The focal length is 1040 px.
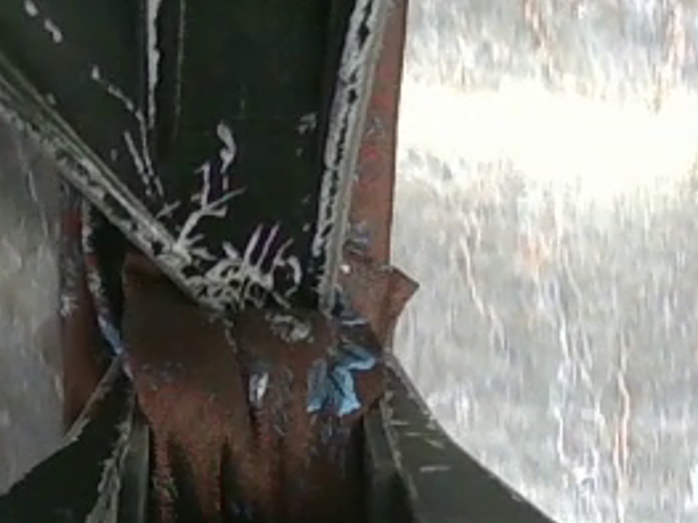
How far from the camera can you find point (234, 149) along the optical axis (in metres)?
0.115

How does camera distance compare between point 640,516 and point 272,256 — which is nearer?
point 272,256

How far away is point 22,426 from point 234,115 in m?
0.072

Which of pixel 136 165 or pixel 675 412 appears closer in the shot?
pixel 136 165

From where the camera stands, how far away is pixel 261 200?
119 mm

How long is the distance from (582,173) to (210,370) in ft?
0.248

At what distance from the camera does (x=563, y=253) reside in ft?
0.556

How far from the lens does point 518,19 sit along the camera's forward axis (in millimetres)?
169

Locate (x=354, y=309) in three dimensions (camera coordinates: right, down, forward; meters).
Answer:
(0.000, 0.006, 0.136)

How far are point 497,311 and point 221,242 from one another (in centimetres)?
6.1

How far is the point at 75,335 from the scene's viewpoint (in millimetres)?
155

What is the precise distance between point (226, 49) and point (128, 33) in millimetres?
11

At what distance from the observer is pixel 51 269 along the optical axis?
0.519 ft

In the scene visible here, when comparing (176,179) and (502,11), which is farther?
(502,11)

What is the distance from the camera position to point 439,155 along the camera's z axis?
0.167 meters

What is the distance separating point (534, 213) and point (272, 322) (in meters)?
0.059

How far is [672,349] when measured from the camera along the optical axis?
0.172 m

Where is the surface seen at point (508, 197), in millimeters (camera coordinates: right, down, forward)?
(25, -10, 168)

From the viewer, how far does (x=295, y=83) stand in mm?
111

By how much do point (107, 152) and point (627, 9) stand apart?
0.096 metres

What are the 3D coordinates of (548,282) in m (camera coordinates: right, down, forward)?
(0.032, 0.003, 0.169)
